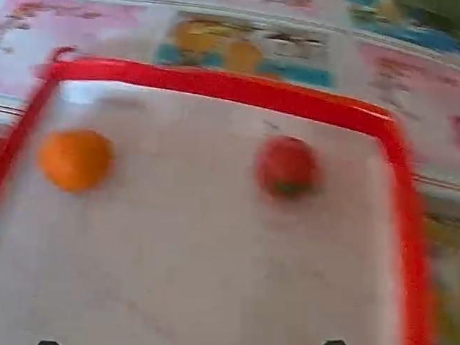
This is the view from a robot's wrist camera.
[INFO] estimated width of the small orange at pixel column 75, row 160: 3.6 cm.
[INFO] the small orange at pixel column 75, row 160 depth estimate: 19.4 cm.
